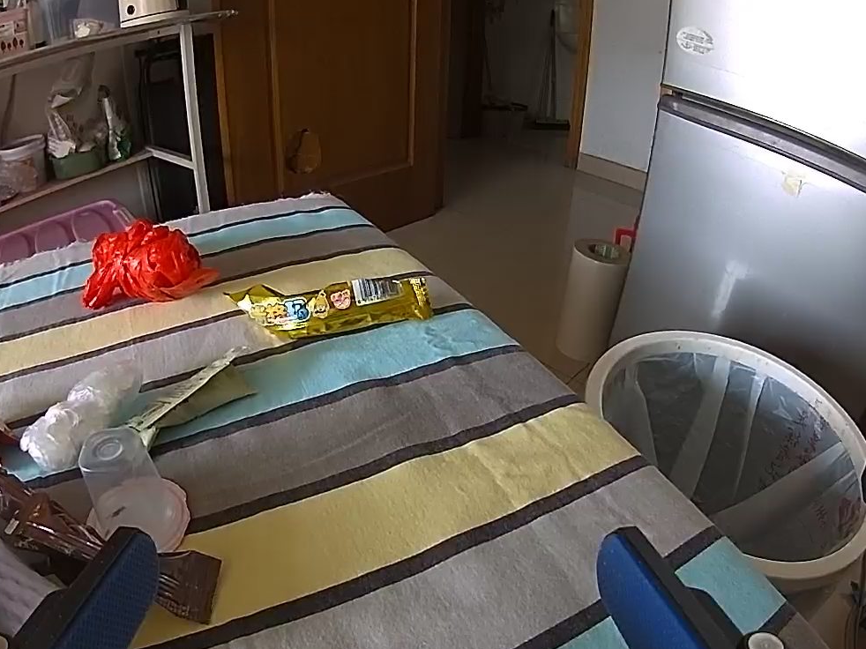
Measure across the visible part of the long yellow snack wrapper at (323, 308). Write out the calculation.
True size ~ 10.7 cm
Opposite edges: (247, 313), (429, 302)
Size in pixels = sqrt((429 - 247)**2 + (313 - 302)**2) = 182 px
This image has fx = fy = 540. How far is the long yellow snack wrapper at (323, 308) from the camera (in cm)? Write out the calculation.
Distance = focal length * true size / size in pixels = 540 * 10.7 / 182 = 31.7 cm
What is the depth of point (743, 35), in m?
0.50
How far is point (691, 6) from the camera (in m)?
0.54
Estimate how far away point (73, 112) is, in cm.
100.4
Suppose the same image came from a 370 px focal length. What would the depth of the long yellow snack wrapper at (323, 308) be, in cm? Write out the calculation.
Distance = focal length * true size / size in pixels = 370 * 10.7 / 182 = 21.8 cm
